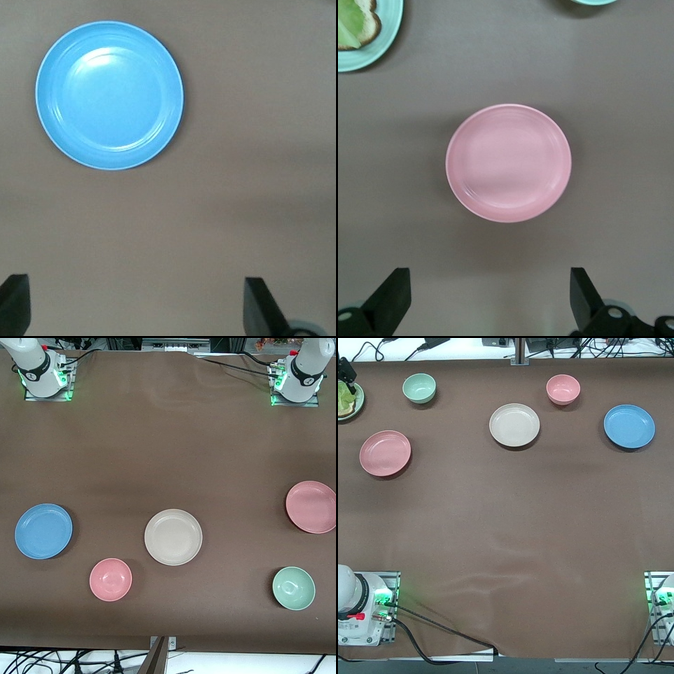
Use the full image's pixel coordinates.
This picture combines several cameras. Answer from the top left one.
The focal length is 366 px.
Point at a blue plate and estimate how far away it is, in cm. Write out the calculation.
Position in the image: (110, 95)
Edges: (35, 95), (184, 95)
Size in the image = 184 - 35 = 149 px
True size ≈ 20.2 cm
Distance = focal length × true size / size in the image = 366 × 20.2 / 149 = 49.6 cm
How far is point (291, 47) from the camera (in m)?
0.493
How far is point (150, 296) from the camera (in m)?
0.580
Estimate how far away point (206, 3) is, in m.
0.483
